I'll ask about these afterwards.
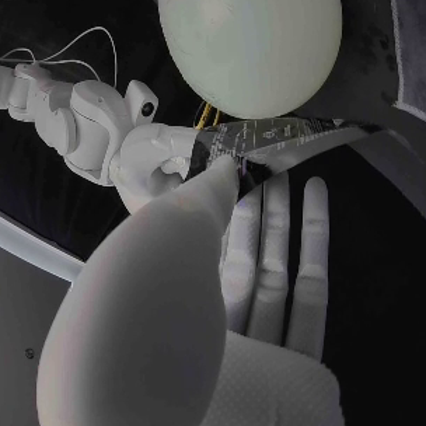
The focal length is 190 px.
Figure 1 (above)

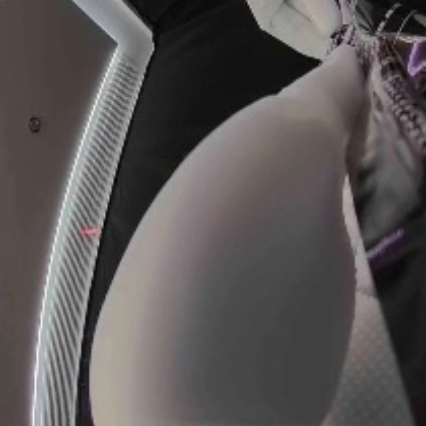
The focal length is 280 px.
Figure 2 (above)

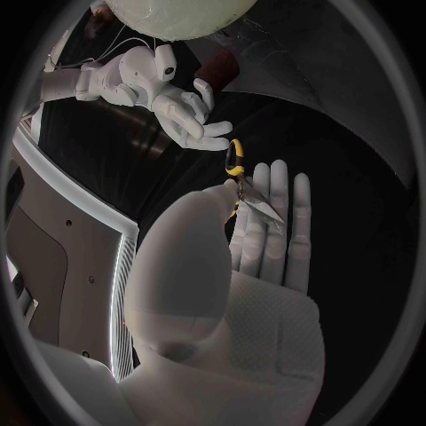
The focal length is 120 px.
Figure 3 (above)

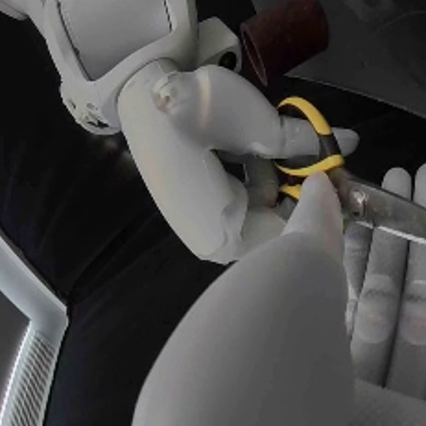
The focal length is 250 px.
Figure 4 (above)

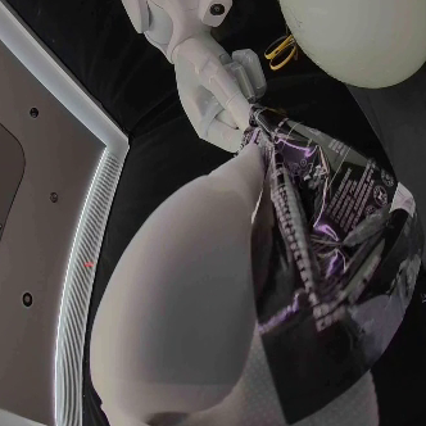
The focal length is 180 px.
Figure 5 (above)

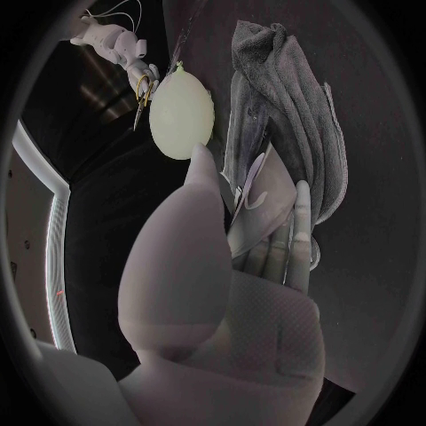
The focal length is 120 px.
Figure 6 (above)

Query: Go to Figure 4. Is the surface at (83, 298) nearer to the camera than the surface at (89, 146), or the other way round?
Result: The surface at (89, 146).
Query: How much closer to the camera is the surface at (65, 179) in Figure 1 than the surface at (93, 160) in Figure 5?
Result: 21.9 cm.
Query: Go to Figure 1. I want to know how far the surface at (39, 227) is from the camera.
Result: 113.4 cm.
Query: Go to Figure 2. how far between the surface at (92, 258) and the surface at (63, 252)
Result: 14.7 cm.
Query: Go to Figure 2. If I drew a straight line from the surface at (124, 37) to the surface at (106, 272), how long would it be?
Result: 104.0 cm.
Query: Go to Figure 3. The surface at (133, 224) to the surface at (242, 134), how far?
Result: 157.5 cm.
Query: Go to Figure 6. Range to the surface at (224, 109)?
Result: 21.6 cm.
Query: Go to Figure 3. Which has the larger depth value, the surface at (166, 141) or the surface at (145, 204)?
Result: The surface at (145, 204).
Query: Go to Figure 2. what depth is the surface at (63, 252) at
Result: 131.4 cm.
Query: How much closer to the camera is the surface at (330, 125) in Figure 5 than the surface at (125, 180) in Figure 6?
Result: 27.4 cm.
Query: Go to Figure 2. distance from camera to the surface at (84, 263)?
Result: 137.4 cm.
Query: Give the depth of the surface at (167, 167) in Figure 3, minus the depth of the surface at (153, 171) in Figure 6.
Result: 34.0 cm.
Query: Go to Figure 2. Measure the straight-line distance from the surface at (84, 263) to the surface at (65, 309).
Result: 20.7 cm.
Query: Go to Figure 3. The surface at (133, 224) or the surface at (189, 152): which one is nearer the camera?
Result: The surface at (189, 152).
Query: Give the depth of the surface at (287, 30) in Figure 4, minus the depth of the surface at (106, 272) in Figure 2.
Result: -102.7 cm.
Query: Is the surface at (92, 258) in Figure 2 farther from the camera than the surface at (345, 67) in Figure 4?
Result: Yes.
